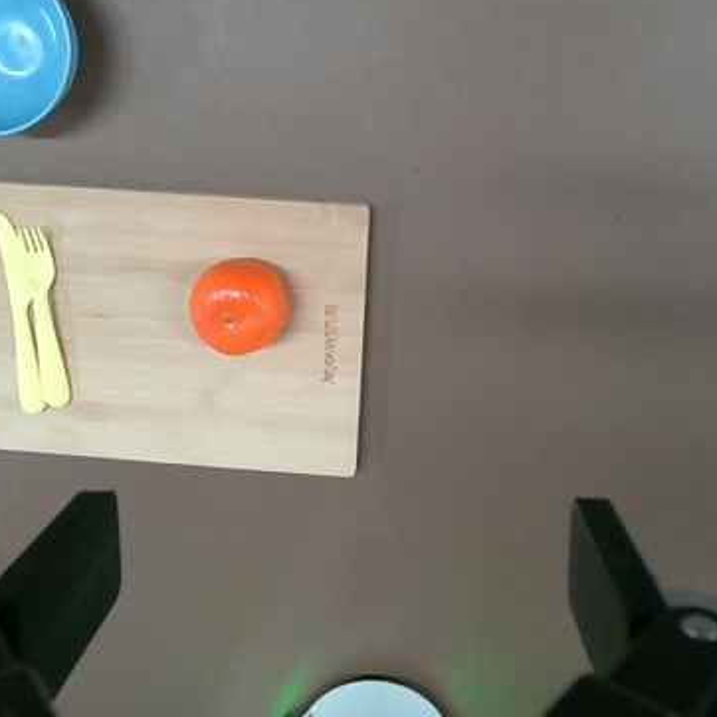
sideways move to the orange at <240, 309> - 4 inches to the left
gripper approach distance the orange at <240, 309> - 16 inches
